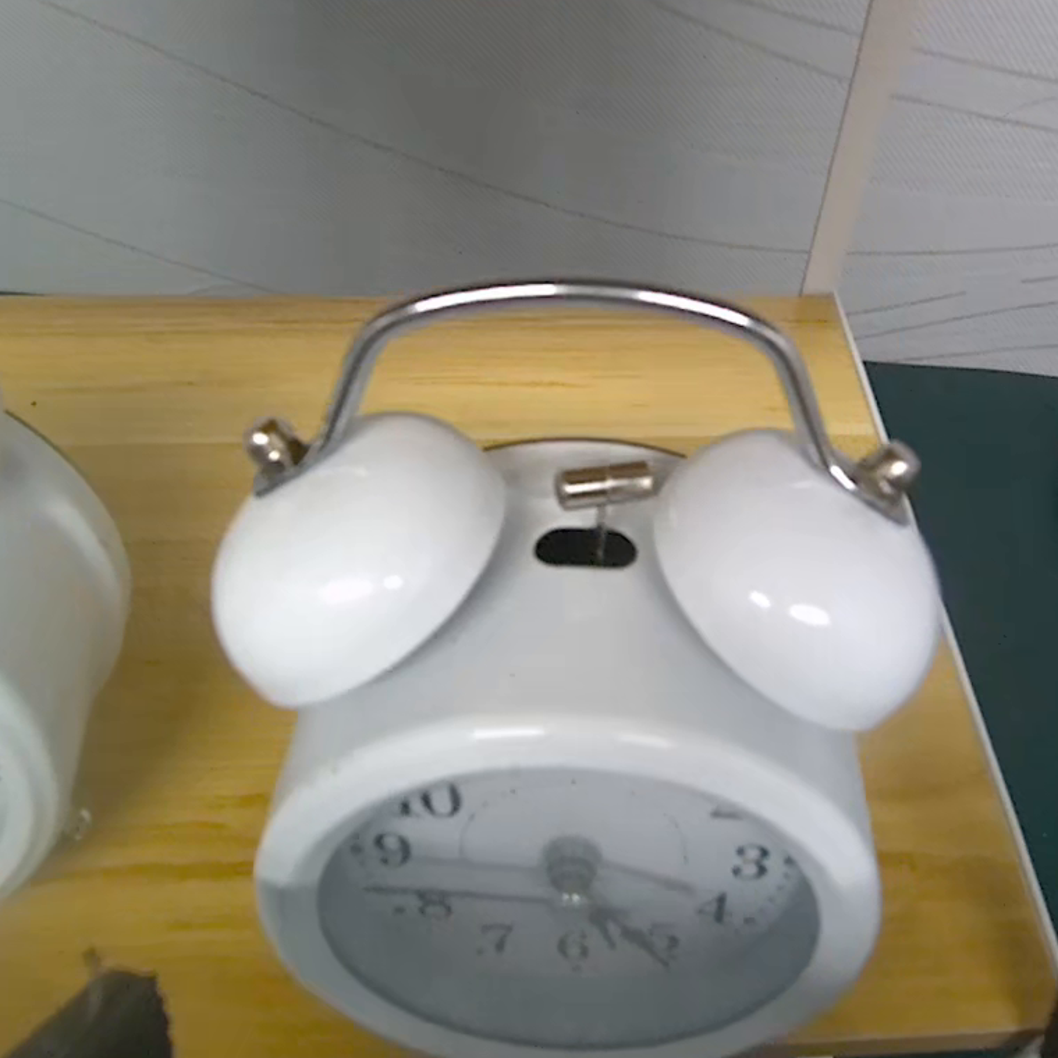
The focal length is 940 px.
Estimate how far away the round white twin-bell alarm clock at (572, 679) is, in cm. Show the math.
Physical size ~ 7.3 cm
Opposite edges: (213, 605), (853, 737)
Apparent size = sqrt((853 - 213)**2 + (737 - 605)**2) = 653 px
Distance = focal length * physical size / apparent size = 940 * 7.3 / 653 = 10.5 cm
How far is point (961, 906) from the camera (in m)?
0.176
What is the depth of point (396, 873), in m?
0.129
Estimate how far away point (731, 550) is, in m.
0.100
